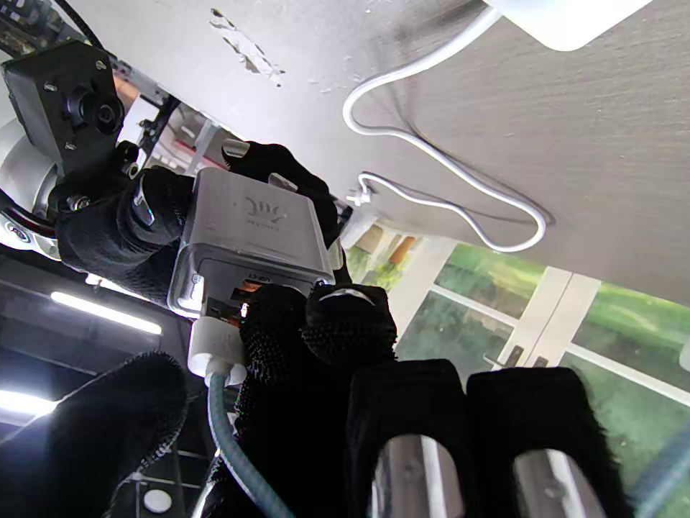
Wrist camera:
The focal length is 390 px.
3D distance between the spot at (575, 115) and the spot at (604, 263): 0.251 m
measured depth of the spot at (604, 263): 0.401 m
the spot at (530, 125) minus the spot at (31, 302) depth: -2.686 m
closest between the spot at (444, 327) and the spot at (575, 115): the spot at (575, 115)
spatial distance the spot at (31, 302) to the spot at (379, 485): 3.711 m
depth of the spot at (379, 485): 0.075 m
